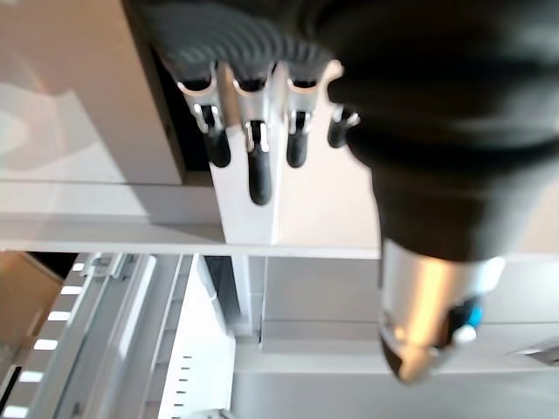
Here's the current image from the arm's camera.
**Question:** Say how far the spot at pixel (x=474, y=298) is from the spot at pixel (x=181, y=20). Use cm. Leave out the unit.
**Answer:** 10.2

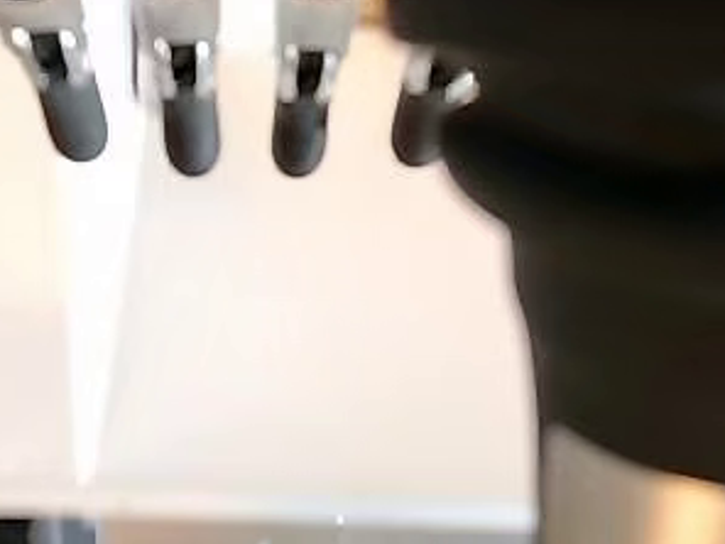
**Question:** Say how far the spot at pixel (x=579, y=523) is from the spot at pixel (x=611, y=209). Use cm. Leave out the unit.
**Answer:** 3.7

